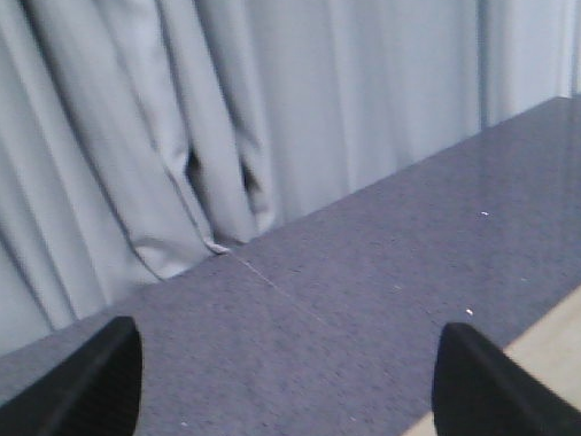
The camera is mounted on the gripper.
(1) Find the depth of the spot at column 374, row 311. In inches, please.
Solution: 21.6 in
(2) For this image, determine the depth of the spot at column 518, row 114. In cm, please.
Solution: 93.5 cm
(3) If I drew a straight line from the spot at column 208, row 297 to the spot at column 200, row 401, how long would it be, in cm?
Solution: 14.2 cm
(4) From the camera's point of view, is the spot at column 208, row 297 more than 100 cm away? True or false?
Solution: false
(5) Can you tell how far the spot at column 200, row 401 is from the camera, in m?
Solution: 0.479 m
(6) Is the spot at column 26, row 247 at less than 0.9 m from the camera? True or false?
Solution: true
